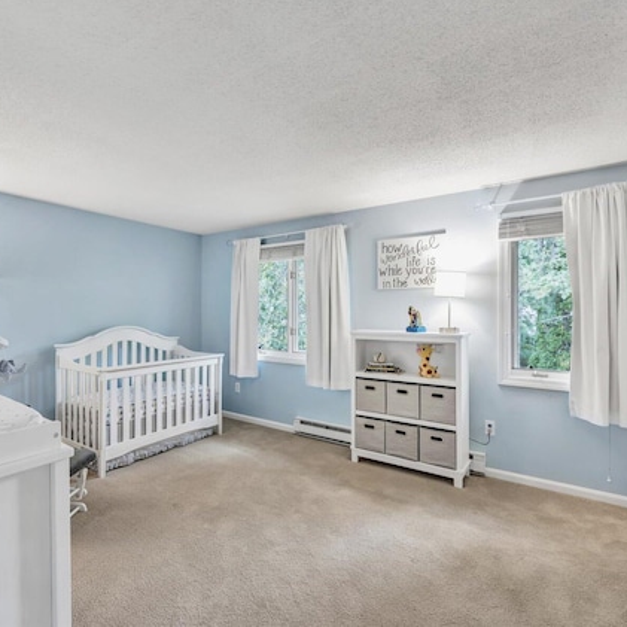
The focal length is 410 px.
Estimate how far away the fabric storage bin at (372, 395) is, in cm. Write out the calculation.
Endpoints: (370, 379), (370, 412)
Real span ~ 27.1 cm
Apparent span = 412 - 379 = 33 px
Distance = focal length * real span / apparent span = 410 * 27.1 / 33 = 336.7 cm
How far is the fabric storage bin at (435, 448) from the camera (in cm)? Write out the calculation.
Endpoints: (438, 430), (438, 466)
Real span ~ 27.4 cm
Apparent span = 466 - 430 = 36 px
Distance = focal length * real span / apparent span = 410 * 27.4 / 36 = 312.1 cm
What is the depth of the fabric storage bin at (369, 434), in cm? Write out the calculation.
Endpoints: (369, 418), (369, 450)
Real span ~ 27.2 cm
Apparent span = 450 - 418 = 32 px
Distance = focal length * real span / apparent span = 410 * 27.2 / 32 = 348.5 cm
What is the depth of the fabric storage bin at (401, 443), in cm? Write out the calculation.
Endpoints: (401, 424), (401, 457)
Real span ~ 26.8 cm
Apparent span = 457 - 424 = 33 px
Distance = focal length * real span / apparent span = 410 * 26.8 / 33 = 333.0 cm
